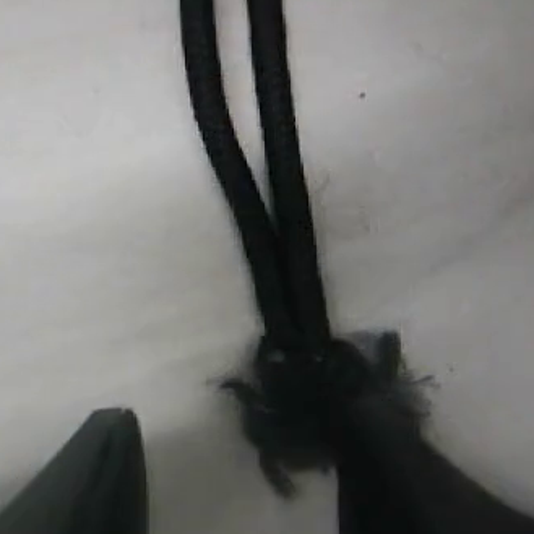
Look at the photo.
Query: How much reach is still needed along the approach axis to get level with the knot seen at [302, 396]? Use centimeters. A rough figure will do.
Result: 5 cm along the approach axis.
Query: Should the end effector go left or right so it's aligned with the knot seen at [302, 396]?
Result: Right, judging by the image.
